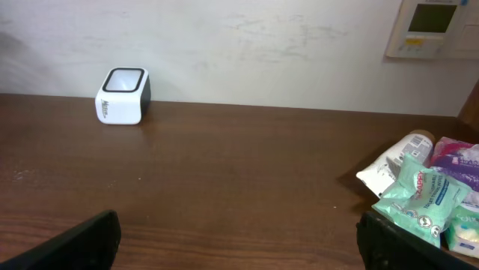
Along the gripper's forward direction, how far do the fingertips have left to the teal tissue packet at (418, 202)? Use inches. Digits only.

6.2

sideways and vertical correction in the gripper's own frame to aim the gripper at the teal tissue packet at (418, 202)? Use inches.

right: 8.5, down: 4.8

